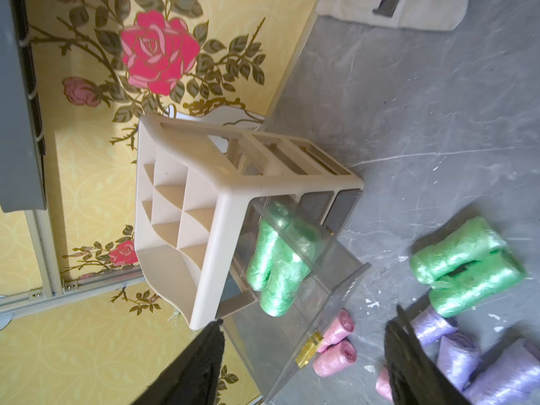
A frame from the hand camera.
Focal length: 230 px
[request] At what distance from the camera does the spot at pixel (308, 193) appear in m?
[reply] The picture puts the spot at pixel (308, 193) at a depth of 0.280 m.
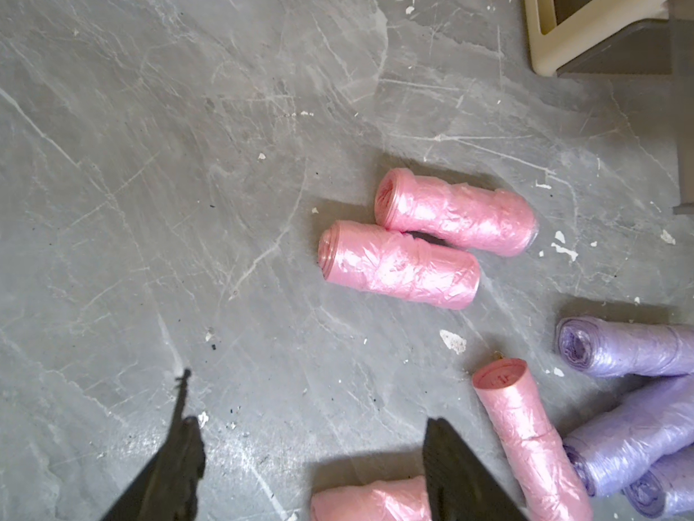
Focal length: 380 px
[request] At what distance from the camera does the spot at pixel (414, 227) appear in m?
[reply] The picture puts the spot at pixel (414, 227) at a depth of 0.249 m.
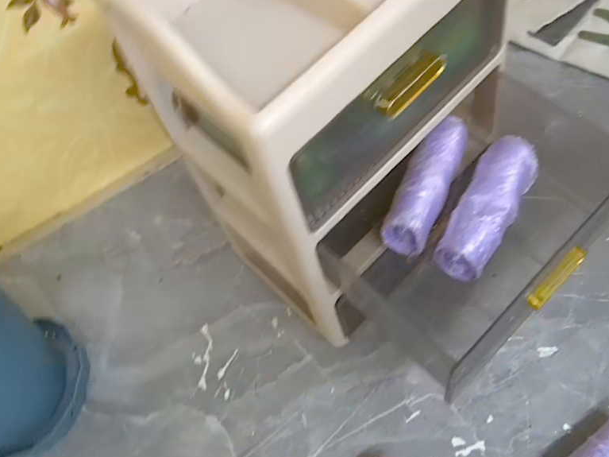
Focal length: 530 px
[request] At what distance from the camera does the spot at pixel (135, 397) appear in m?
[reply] The picture puts the spot at pixel (135, 397) at a depth of 0.478 m.
